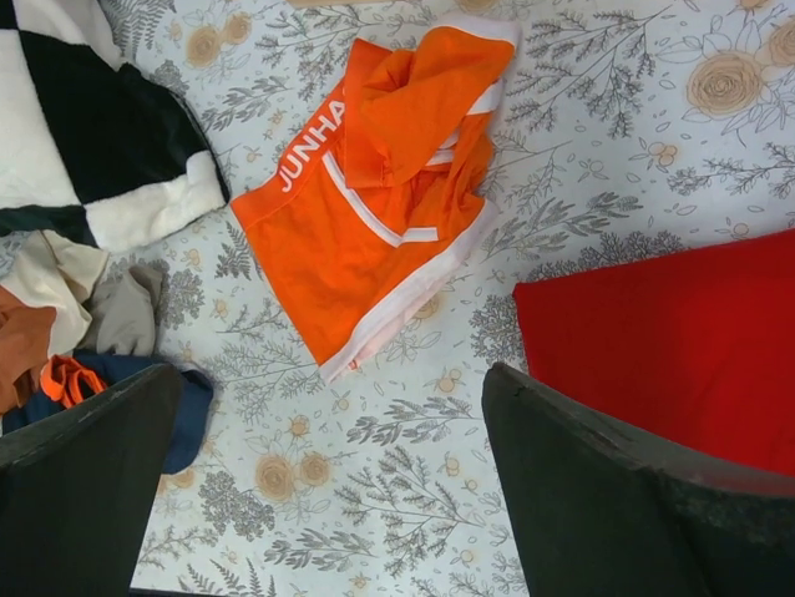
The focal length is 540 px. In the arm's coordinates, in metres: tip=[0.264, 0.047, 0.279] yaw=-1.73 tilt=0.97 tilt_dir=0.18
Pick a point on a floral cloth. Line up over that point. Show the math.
Floral cloth: at (672, 132)
Where the gripper would land: (497, 334)
Offset right in the image: about 0.115 m
Offset up in the image: about 0.132 m
Image right, in the arm's axes = (cos(yaw), sin(yaw)) = (cos(-1.73), sin(-1.73)) = (-0.159, -0.987)
Image up, in the arm's axes = (-sin(yaw), cos(yaw)) = (0.987, -0.159)
Move = offset right * image right + offset up * image up = 0.115 * (-0.159, -0.987) + 0.132 * (0.987, -0.159) = (0.112, -0.134) m
Goal = tip + move = (0.264, 0.047) + (0.112, -0.134) = (0.376, -0.087) m
Length of the move = sqrt(0.112^2 + (-0.134)^2) = 0.175 m
Lined up already (within 0.02 m)? 0.175 >= 0.02, so no
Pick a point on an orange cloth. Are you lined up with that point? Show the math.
Orange cloth: at (366, 219)
Where the gripper would land: (497, 334)
Offset right in the image: about -0.099 m
Offset up in the image: about 0.092 m
Image right, in the arm's axes = (cos(yaw), sin(yaw)) = (cos(-1.73), sin(-1.73)) = (-0.159, -0.987)
Image up, in the arm's axes = (-sin(yaw), cos(yaw)) = (0.987, -0.159)
Move = offset right * image right + offset up * image up = -0.099 * (-0.159, -0.987) + 0.092 * (0.987, -0.159) = (0.107, 0.083) m
Goal = tip + move = (0.264, 0.047) + (0.107, 0.083) = (0.371, 0.130) m
Length of the move = sqrt(0.107^2 + 0.083^2) = 0.135 m
Lined up (within 0.02 m)? 0.135 >= 0.02, so no
